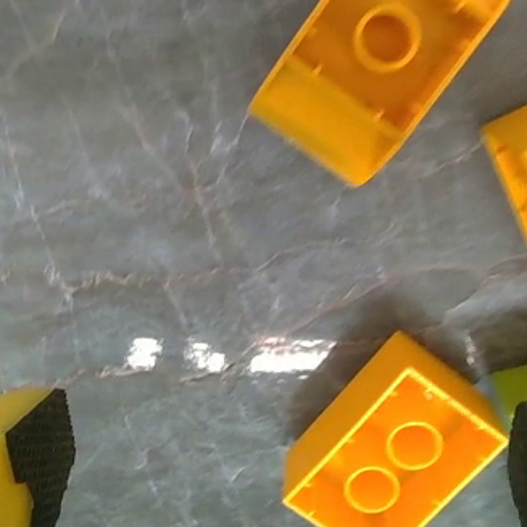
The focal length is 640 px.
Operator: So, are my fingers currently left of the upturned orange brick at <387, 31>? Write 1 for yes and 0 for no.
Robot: 1
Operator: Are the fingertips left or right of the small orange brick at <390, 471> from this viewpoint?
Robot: left
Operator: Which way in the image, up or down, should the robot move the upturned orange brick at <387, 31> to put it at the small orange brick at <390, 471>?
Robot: down
